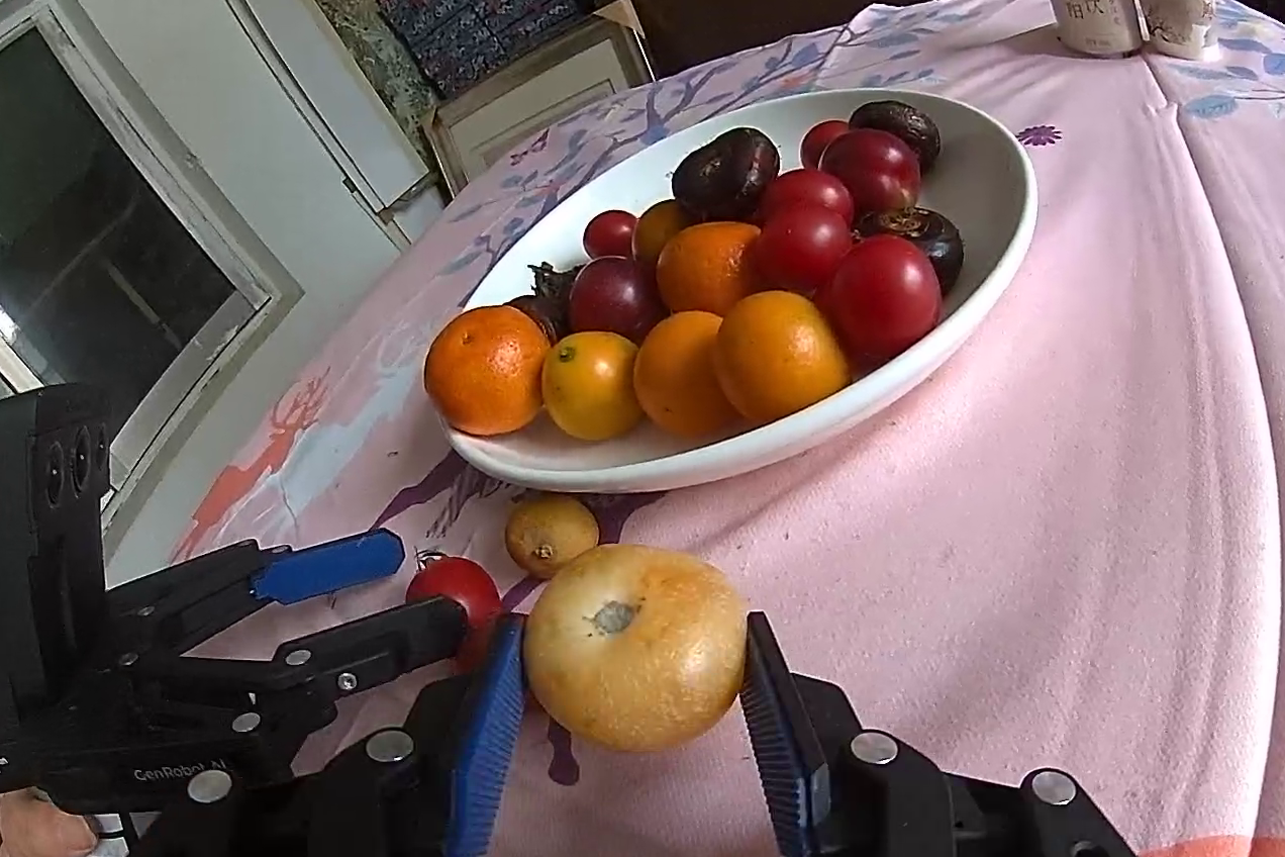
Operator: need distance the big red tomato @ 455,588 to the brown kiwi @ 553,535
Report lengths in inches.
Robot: 1.3 in
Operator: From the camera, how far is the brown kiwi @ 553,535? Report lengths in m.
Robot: 0.183 m
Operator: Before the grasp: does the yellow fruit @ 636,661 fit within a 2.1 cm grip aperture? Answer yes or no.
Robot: no
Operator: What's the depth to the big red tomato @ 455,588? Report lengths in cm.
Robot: 17.7 cm
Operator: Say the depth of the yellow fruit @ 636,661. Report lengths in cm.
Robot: 10.5 cm
